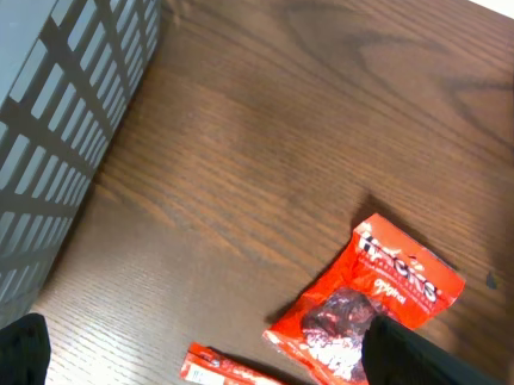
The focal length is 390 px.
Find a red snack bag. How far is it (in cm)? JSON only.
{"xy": [386, 278], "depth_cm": 34.7}
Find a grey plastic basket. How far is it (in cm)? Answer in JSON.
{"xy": [39, 128], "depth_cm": 18.6}
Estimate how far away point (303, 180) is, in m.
0.388
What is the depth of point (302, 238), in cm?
38.2
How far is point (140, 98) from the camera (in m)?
0.394
